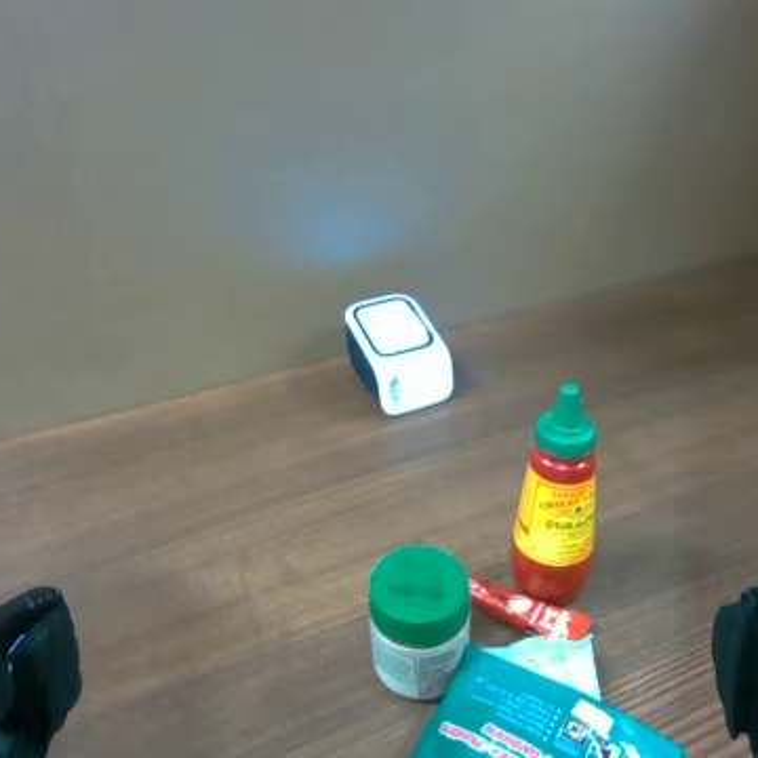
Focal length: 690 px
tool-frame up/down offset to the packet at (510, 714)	down: 0.275 metres
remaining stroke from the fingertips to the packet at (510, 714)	0.198 metres
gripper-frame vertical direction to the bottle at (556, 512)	down
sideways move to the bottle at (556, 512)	right: 0.104 metres
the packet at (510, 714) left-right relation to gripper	right
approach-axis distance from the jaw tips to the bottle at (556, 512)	0.313 metres
